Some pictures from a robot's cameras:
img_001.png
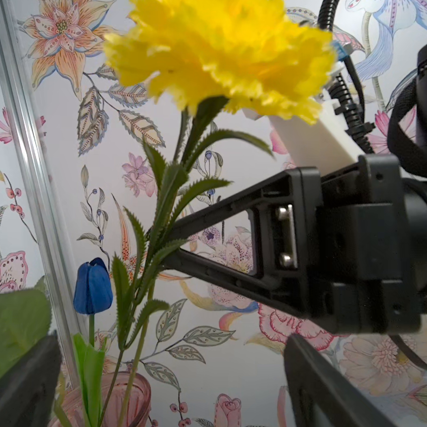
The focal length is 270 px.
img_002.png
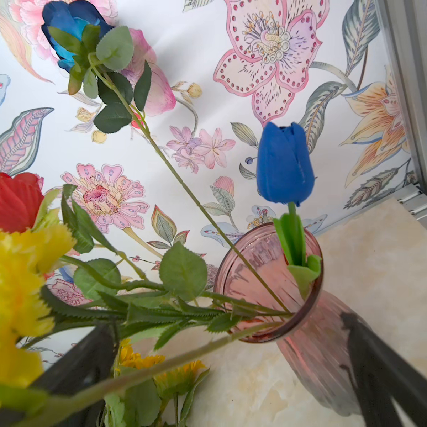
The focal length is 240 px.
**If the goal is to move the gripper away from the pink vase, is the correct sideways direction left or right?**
Left

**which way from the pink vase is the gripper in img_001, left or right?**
Right

